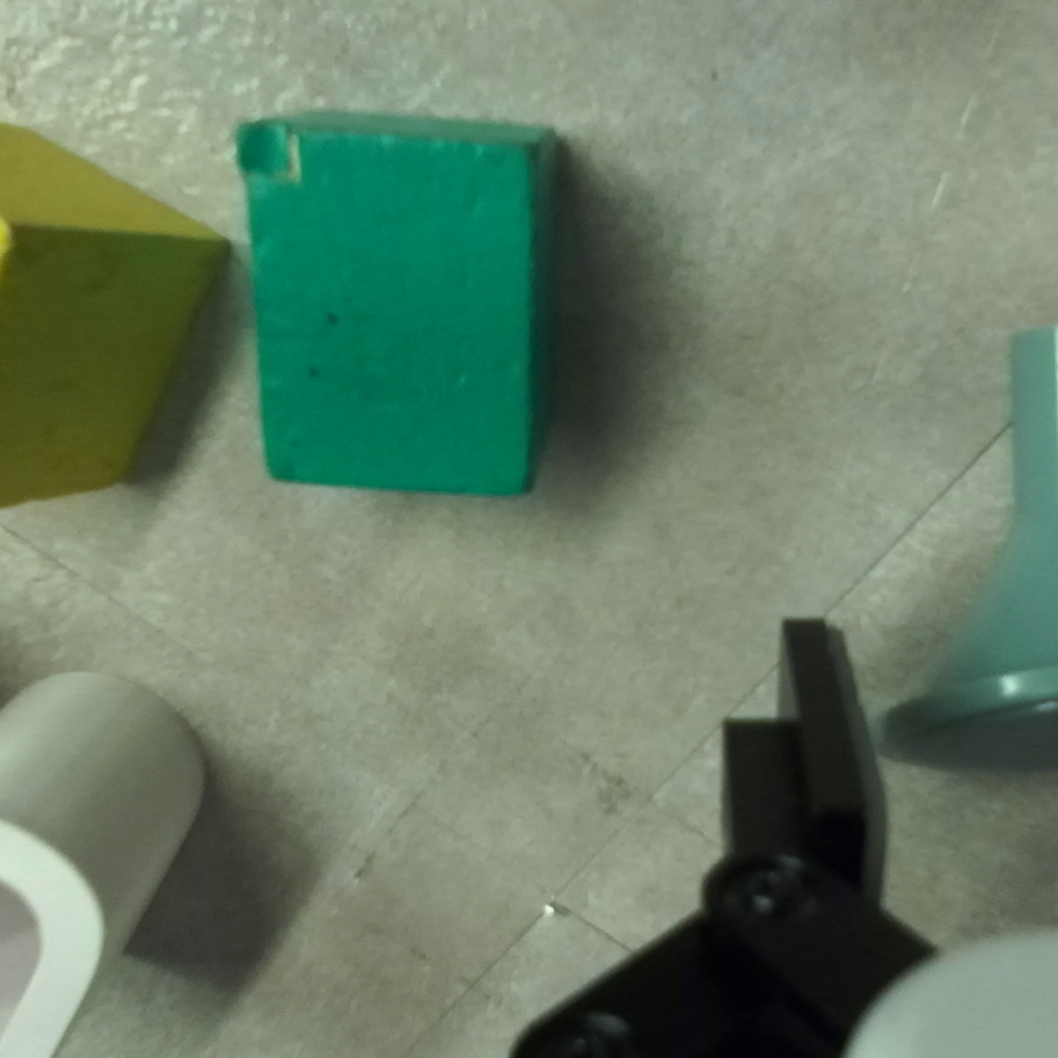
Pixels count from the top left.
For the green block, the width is 33 millimeters.
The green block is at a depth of 140 millimeters.
